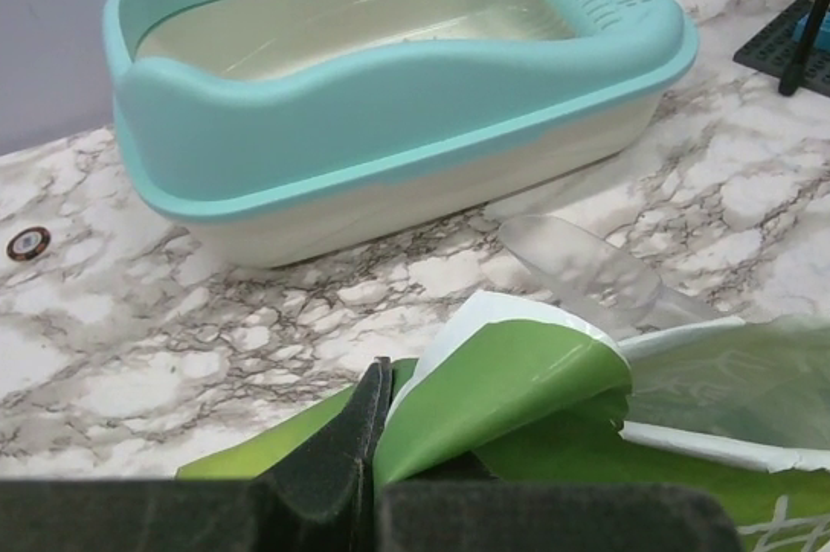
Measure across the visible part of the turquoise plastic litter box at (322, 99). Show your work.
Actual size ≈ 40.3 cm
Edges: (115, 99), (658, 99)
Size in pixels = 658 - 115 = 543 px
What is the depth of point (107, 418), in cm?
43.7
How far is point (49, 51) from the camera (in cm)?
58.2
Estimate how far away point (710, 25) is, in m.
0.64
